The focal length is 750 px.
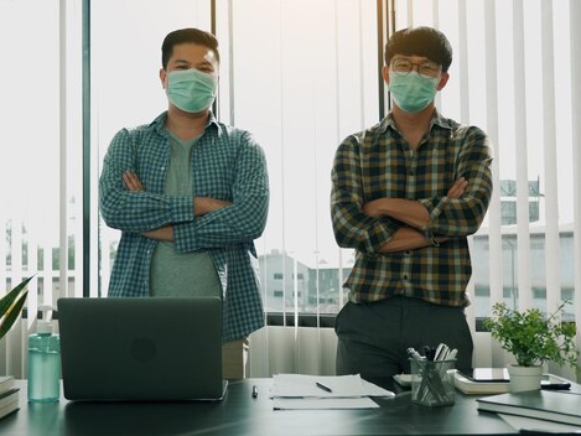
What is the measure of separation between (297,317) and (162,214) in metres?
1.18

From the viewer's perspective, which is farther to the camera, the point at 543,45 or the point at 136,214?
the point at 543,45

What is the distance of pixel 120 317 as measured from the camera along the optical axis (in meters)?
1.56

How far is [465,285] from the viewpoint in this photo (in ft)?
7.52

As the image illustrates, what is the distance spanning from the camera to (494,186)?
3.07 meters

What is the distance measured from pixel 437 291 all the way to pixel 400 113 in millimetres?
640

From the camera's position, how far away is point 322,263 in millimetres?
3373

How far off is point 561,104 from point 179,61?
153cm

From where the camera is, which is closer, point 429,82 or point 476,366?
point 429,82

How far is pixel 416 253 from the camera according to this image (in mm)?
2333

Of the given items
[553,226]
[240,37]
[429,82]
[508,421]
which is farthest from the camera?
[240,37]

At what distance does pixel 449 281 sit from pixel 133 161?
1.16 m

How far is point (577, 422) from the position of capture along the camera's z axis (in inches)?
53.6

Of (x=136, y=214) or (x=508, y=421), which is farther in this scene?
(x=136, y=214)

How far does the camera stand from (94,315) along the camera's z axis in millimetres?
1558

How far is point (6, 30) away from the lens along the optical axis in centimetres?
404

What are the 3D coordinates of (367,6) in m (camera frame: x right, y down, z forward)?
(0.34, -0.95, 3.35)

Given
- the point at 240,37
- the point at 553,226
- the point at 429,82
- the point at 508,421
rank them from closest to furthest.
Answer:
1. the point at 508,421
2. the point at 429,82
3. the point at 553,226
4. the point at 240,37

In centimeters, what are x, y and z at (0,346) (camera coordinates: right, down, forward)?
(-153, 68, 392)

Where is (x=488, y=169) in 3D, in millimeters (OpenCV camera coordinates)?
(637, -157, 2405)

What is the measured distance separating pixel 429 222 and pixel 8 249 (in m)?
2.61

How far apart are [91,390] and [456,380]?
834 millimetres

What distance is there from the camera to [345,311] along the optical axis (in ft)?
7.69
